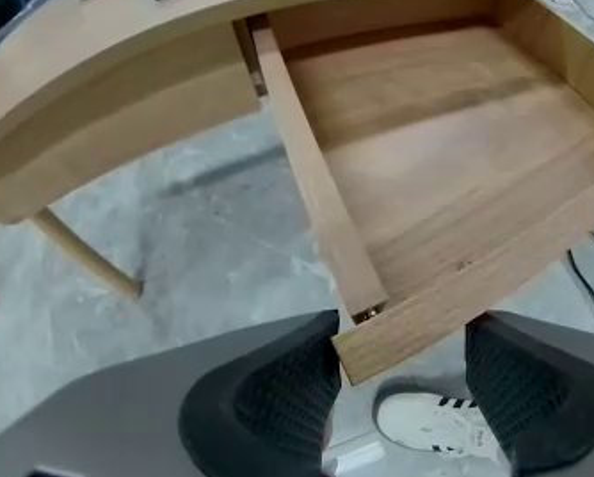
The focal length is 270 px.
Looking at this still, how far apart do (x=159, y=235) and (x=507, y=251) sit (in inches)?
26.60

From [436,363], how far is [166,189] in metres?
0.695

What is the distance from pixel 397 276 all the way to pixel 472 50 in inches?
8.81

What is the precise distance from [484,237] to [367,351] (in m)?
0.097

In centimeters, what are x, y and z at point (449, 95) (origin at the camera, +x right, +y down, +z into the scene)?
(10.9, -10.8, 15.8)

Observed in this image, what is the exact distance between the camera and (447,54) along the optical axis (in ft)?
0.567

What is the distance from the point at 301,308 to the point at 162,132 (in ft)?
1.195

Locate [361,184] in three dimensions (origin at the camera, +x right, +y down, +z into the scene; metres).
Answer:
(0.037, -0.031, 0.152)

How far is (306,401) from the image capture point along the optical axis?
0.280 feet

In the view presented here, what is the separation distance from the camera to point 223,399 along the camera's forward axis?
0.057m

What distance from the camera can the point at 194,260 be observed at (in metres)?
0.591

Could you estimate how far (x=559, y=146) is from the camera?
12.1 centimetres

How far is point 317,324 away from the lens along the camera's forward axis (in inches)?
3.58

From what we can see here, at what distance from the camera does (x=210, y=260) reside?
584 millimetres

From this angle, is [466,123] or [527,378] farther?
[466,123]

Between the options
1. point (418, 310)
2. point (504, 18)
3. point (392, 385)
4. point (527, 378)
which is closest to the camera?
point (527, 378)

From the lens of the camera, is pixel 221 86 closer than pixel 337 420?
Yes

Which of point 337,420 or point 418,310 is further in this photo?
point 337,420

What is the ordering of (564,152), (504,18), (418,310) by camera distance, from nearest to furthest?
(418,310) < (564,152) < (504,18)

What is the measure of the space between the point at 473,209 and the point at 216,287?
51.7cm

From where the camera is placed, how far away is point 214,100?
252 millimetres

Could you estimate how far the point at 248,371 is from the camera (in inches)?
2.58

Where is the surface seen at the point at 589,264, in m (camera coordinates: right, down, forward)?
(0.621, 0.103, 0.366)
